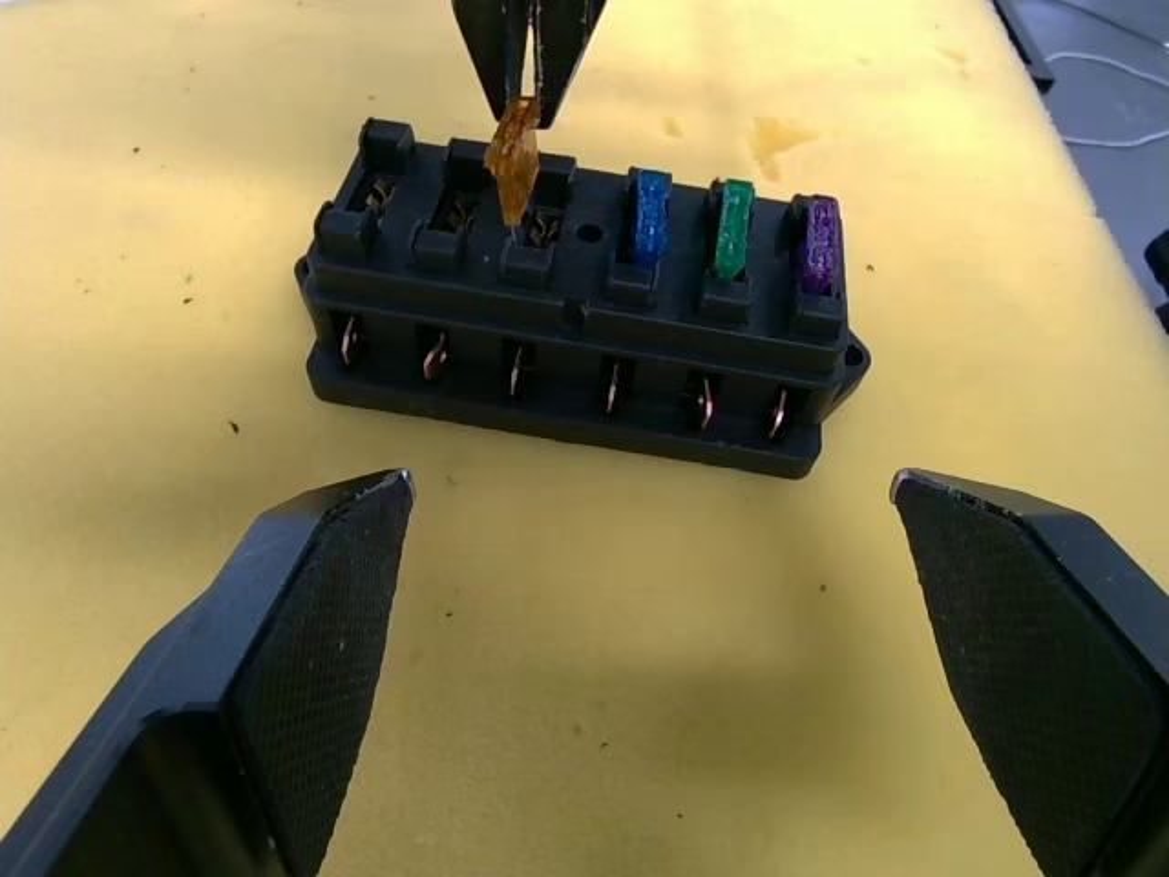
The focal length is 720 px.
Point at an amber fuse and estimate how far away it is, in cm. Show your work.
Position in the image: (516, 165)
Edges: (512, 99), (512, 227)
Span in pixels = 227 - 99 = 128 px
Actual span ~ 2.1 cm
Distance from the camera = focal length * actual span / span in pixels = 720 * 2.1 / 128 = 11.8 cm
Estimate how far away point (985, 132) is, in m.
0.205
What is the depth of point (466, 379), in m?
0.133
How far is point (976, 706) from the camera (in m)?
0.083
